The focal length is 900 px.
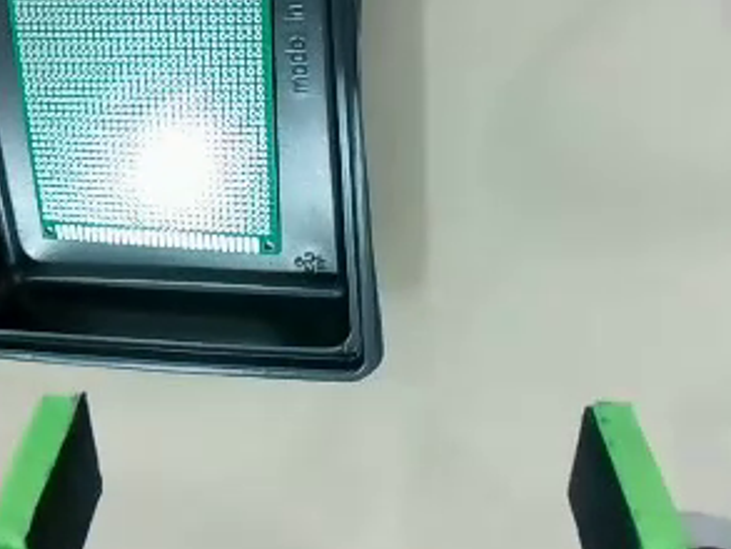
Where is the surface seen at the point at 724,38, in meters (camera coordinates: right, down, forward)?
(0.099, -0.062, 0.226)

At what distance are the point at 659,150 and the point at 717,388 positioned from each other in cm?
8.9

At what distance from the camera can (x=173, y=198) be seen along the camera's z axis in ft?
0.881

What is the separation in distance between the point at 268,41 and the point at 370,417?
133 millimetres

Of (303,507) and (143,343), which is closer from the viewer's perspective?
(143,343)

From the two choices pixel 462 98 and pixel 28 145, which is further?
pixel 28 145

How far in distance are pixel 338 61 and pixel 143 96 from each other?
7.0 cm

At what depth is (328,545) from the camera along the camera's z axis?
33.7 cm

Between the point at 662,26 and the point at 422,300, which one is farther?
the point at 422,300

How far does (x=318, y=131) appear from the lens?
251 millimetres

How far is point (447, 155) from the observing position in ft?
0.827

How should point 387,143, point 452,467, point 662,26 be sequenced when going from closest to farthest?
point 662,26, point 387,143, point 452,467

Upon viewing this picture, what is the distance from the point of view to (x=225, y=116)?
0.252 meters

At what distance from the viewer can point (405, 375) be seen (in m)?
0.292

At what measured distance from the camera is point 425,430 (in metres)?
0.303

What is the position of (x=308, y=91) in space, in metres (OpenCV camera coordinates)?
(-0.016, -0.051, 0.245)

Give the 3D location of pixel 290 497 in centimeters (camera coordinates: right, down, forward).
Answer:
(-2.7, 8.4, 32.6)

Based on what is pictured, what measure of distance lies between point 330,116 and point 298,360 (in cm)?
7.1

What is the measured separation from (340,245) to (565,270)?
68mm

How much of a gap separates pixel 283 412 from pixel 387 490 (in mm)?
49

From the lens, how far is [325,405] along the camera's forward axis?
0.993 feet

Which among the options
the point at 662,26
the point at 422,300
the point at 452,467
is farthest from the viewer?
the point at 452,467

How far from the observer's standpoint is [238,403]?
0.306m
